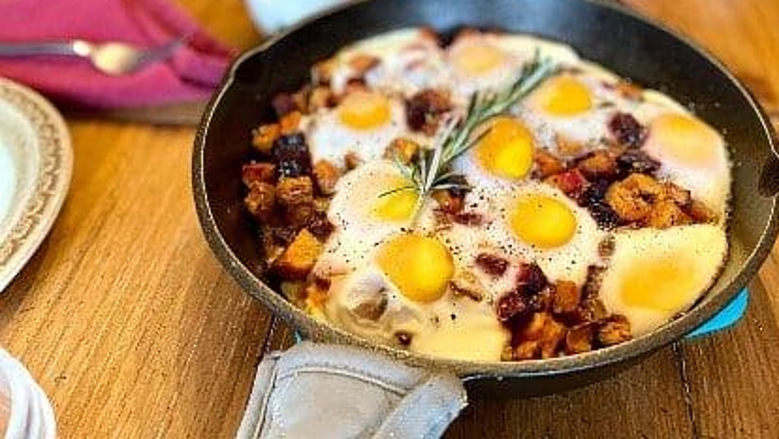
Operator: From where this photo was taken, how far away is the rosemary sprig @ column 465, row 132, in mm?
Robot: 798 mm
